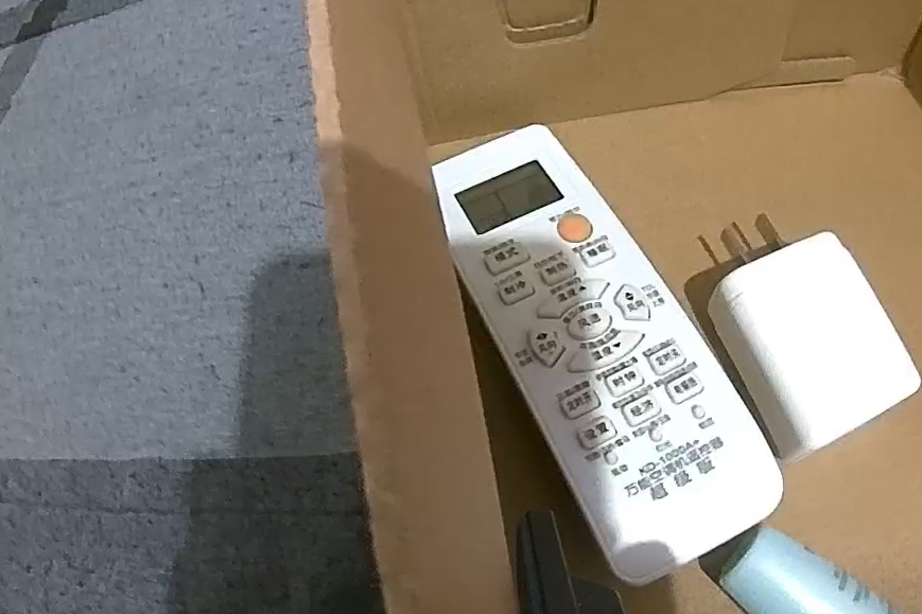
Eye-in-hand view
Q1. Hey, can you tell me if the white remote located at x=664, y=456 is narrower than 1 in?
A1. Nope

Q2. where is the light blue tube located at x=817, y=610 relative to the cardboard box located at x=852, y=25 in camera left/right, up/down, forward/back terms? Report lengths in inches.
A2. Left: 2.2 in, down: 7.0 in, back: 2.0 in

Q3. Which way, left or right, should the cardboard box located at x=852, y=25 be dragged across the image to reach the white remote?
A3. Left

